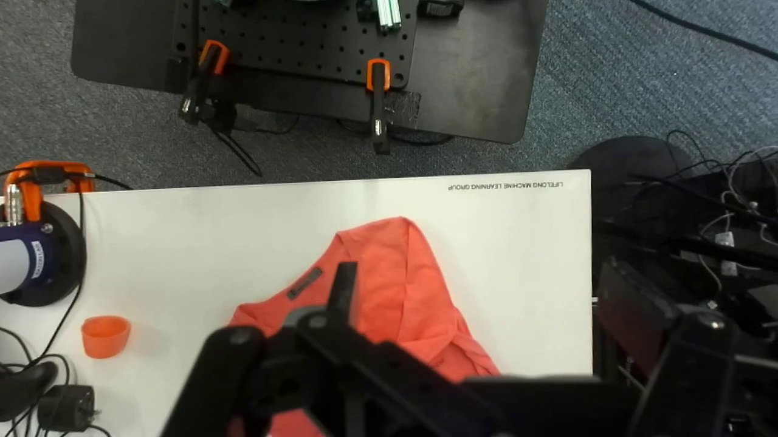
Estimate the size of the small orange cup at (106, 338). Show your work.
Physical size ≈ 6.3 cm
Endpoints: (106, 315), (106, 358)
Size in the image = 358 - 315 = 43 px
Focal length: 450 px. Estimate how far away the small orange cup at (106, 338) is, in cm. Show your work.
Depth = focal length * physical size / size in the image = 450 * 6.3 / 43 = 65.9 cm
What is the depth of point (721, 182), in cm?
101.9
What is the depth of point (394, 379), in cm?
8.7
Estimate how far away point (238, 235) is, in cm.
65.1
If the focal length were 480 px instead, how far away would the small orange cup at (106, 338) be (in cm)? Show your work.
Depth = focal length * physical size / size in the image = 480 * 6.3 / 43 = 70.3 cm
